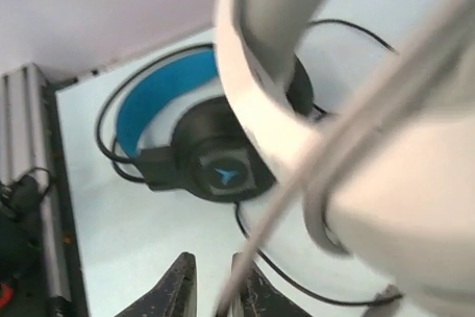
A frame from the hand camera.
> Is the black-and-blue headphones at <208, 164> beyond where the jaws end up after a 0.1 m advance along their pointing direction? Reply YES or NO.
YES.
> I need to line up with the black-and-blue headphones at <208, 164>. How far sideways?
0.004 m to the left.
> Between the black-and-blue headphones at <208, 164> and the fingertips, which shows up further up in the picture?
The black-and-blue headphones at <208, 164>.
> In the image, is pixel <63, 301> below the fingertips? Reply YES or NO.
YES.
